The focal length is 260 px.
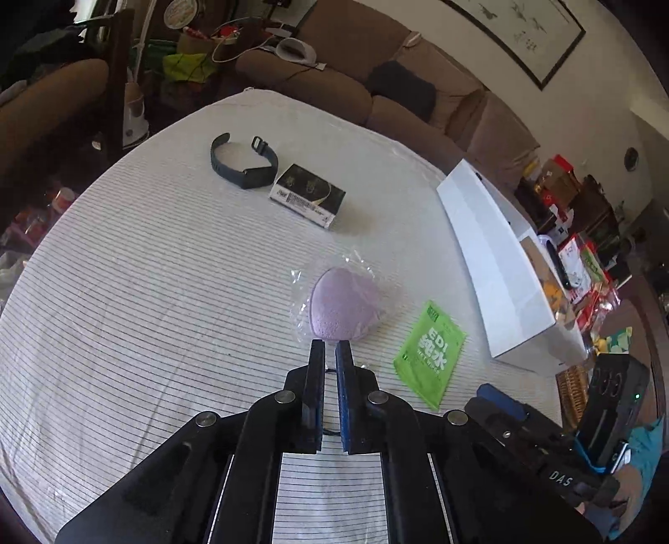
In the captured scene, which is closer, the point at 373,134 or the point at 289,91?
the point at 373,134

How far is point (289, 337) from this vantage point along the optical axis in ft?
0.627

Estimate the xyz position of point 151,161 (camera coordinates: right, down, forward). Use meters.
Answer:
(-0.201, -0.133, 0.220)

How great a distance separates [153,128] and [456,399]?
53.85 inches

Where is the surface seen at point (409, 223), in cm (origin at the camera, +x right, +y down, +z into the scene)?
(12.5, -8.4, 37.9)

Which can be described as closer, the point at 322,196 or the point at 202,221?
the point at 202,221

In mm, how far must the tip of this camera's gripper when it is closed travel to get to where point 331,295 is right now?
82

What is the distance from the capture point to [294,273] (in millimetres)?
227

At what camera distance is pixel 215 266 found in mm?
195

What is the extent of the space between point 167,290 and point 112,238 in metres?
0.076

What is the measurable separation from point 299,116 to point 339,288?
1.324 feet

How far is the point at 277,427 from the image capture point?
0.204 ft

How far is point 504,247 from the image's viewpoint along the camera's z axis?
30.9 centimetres

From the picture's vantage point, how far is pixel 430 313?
0.278 metres

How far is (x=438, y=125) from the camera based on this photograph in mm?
1235

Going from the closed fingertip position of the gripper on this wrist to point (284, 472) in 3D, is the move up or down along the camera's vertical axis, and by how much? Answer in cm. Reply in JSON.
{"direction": "down", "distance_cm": 9.2}

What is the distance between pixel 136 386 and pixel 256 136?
1.160ft

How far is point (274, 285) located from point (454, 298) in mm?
247

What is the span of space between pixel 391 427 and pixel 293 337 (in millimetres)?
138

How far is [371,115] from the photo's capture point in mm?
901

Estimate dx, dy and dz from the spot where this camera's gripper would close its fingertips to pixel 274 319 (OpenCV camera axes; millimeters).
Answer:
(-42, -3, 63)

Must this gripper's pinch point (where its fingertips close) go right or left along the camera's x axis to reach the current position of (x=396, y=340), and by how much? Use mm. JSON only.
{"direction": "right", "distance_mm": 66}

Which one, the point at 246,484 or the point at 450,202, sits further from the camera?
the point at 450,202

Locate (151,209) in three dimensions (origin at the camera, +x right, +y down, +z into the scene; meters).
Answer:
(-0.164, -0.063, 0.191)

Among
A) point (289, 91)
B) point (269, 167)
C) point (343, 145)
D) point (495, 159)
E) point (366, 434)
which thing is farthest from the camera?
point (495, 159)

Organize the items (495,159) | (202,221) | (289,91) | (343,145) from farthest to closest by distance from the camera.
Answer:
(495,159), (289,91), (343,145), (202,221)

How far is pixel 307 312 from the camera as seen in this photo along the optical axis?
21.1 centimetres
